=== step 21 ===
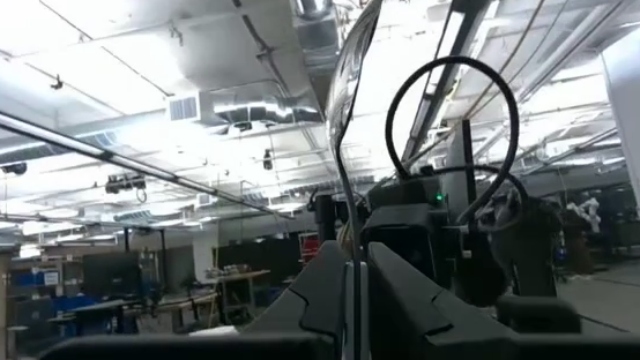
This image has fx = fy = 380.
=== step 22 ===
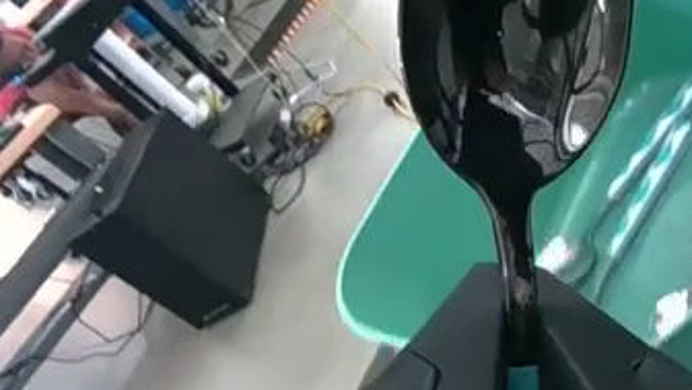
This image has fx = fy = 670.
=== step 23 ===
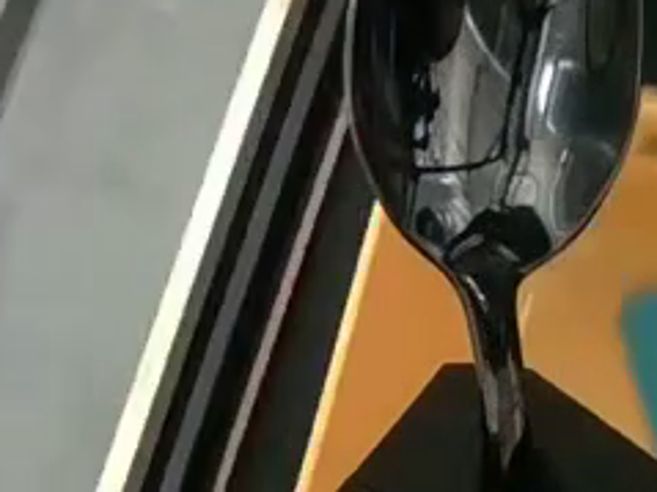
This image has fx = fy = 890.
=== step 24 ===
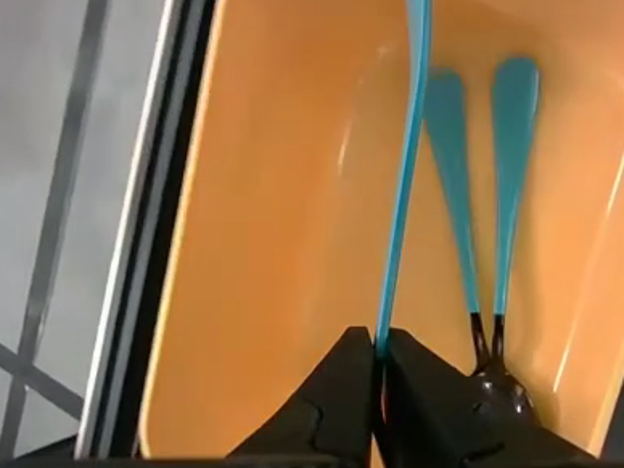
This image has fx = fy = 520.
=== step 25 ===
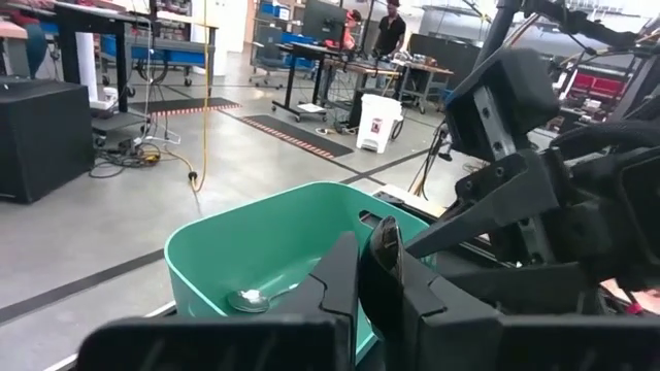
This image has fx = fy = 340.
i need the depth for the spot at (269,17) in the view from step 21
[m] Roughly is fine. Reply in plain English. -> The depth is 3.0 meters.
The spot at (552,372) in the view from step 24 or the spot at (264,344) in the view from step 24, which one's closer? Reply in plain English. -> The spot at (552,372) in the view from step 24 is nearer the lens.
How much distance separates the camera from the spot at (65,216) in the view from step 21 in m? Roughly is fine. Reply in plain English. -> I'd estimate 5.0 meters.
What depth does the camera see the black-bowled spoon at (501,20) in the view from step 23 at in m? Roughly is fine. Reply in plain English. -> Estimated at 0.1 meters.
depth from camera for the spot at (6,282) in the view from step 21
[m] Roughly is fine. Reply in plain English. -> 4.6 meters from the camera.
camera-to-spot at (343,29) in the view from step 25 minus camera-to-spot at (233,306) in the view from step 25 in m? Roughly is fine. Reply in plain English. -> 3.8 meters more distance.
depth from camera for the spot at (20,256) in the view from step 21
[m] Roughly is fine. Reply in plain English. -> About 4.7 meters.
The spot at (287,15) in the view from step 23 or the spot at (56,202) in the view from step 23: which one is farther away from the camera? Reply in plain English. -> The spot at (56,202) in the view from step 23 is further.
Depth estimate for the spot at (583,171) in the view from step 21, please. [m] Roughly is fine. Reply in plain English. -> Roughly 5.5 meters.
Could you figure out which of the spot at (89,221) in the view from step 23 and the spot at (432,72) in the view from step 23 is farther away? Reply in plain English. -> Farther: the spot at (89,221) in the view from step 23
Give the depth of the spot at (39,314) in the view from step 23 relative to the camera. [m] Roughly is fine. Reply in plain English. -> Around 1.4 meters.
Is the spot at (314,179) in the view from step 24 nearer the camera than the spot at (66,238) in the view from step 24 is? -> yes
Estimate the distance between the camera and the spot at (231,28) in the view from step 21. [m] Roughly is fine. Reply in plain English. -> That's 3.1 meters.
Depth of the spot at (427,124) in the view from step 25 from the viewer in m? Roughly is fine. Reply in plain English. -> Depth: 5.5 meters.
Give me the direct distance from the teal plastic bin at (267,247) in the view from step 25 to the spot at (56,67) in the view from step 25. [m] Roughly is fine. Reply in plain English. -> About 3.2 meters apart.
